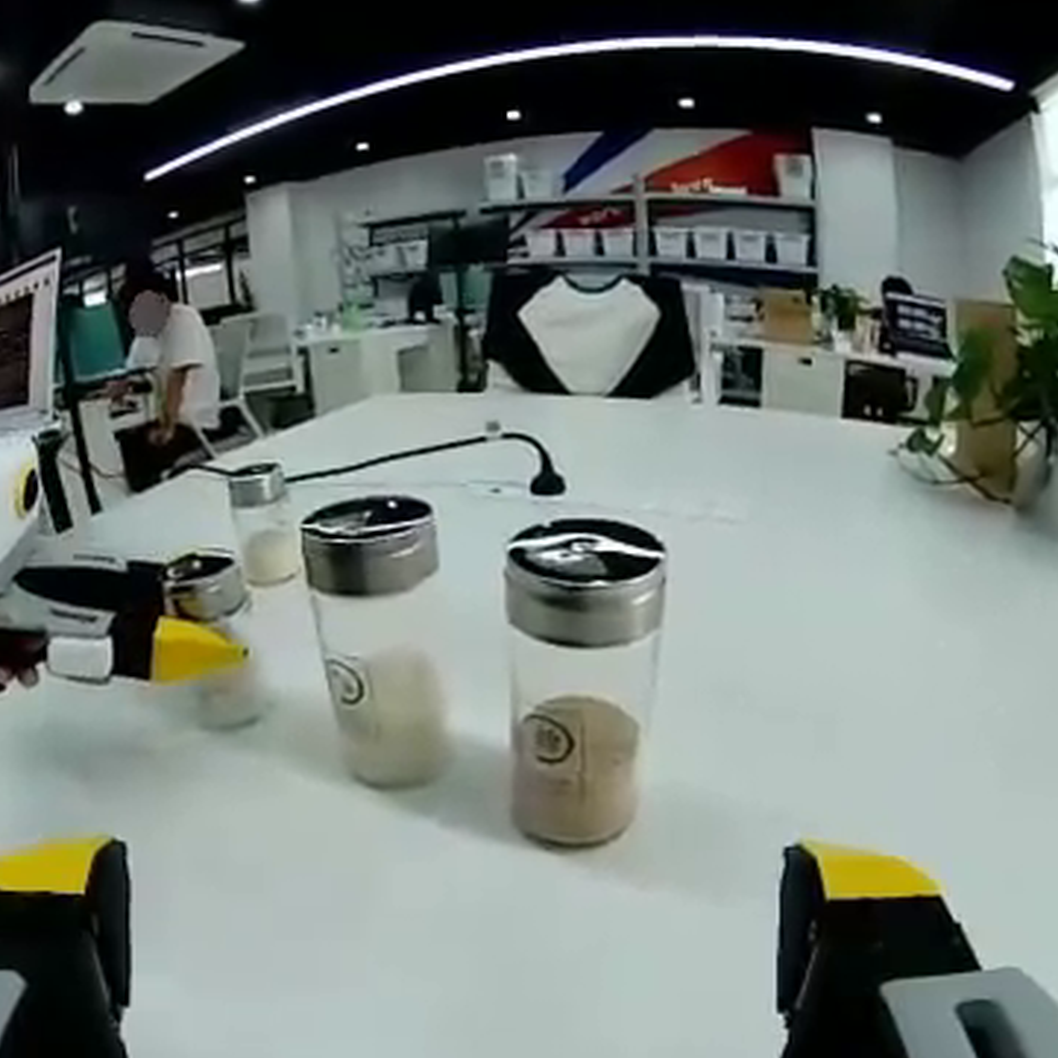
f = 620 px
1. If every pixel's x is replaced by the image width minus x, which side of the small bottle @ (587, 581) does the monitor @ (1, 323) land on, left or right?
right
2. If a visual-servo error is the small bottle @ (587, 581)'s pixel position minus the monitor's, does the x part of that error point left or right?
right
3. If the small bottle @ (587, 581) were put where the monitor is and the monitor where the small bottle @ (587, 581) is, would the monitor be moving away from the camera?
no
